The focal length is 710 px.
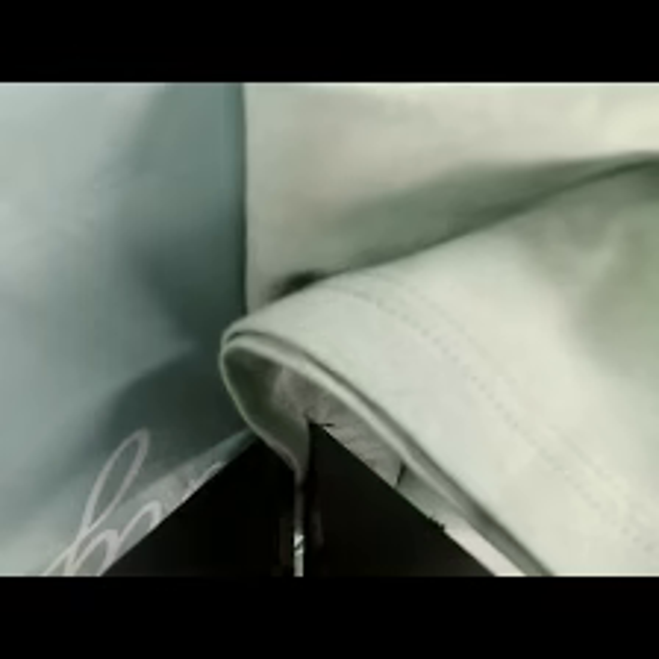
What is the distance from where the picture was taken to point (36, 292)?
0.11 meters

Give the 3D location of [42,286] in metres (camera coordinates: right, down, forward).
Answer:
(-0.042, -0.009, 0.113)

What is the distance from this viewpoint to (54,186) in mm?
106

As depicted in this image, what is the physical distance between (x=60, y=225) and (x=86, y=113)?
0.058 feet

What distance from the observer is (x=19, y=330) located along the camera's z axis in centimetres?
11.4

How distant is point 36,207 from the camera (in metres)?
0.11

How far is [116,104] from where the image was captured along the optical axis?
106 millimetres

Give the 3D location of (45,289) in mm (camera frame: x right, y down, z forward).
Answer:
(-42, -8, 114)

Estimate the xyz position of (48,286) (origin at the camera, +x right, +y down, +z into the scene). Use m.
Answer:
(-0.042, -0.009, 0.114)

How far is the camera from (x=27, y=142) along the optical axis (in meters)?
0.10

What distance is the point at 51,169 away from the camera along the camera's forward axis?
0.10m

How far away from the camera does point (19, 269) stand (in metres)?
0.11

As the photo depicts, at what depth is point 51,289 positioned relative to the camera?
114mm
